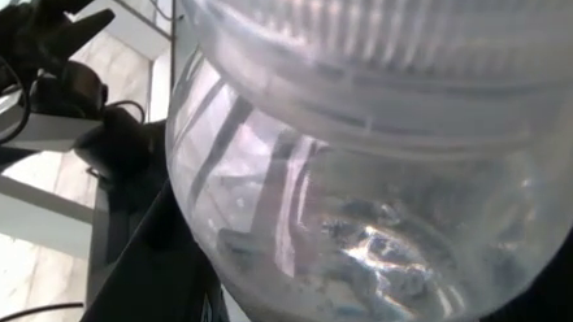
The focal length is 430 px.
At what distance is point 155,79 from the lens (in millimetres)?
2778

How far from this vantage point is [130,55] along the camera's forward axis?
9.421ft

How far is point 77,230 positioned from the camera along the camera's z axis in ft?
7.259

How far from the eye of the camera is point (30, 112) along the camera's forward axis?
18.40 inches

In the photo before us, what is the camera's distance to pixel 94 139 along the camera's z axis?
543mm

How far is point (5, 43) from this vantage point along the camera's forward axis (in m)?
0.436

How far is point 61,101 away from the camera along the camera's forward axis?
494mm

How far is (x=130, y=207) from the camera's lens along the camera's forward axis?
0.562m
